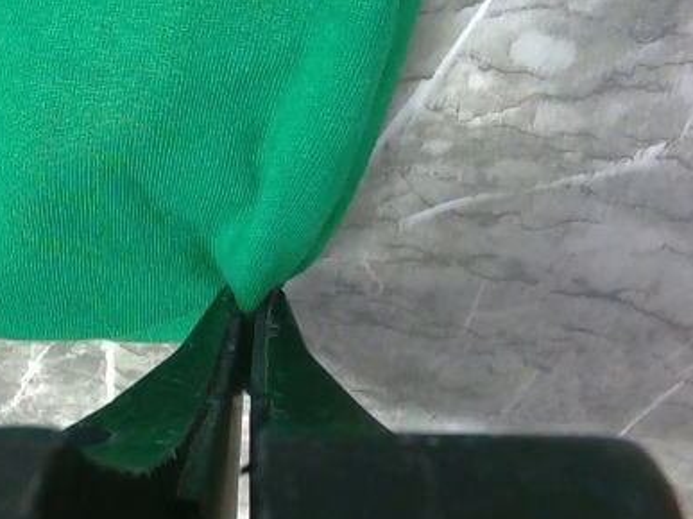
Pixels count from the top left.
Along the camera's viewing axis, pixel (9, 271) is 14.6 cm out.
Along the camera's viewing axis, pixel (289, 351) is 10.9 cm out.
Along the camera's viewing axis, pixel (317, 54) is 11.9 cm out.
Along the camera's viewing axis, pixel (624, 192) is 12.8 cm out.
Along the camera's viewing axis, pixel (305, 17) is 11.6 cm out.
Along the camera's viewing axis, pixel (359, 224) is 13.9 cm out.
